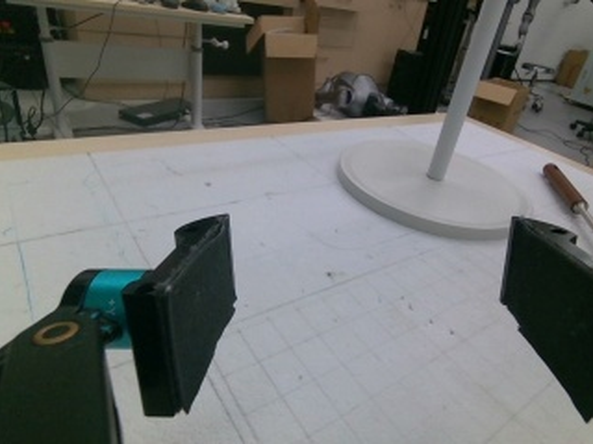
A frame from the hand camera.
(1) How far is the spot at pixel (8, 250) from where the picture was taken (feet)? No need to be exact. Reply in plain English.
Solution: The depth is 1 foot.
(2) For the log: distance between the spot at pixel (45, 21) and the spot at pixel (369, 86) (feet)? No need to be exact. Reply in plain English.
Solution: I get 6 feet.
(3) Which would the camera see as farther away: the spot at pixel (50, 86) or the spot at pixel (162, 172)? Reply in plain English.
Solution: I'd go with the spot at pixel (50, 86).
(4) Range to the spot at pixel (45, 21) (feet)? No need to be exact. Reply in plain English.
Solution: Around 5 feet.
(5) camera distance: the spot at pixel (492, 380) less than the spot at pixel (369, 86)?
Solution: Yep
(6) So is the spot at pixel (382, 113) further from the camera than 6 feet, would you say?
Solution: Yep
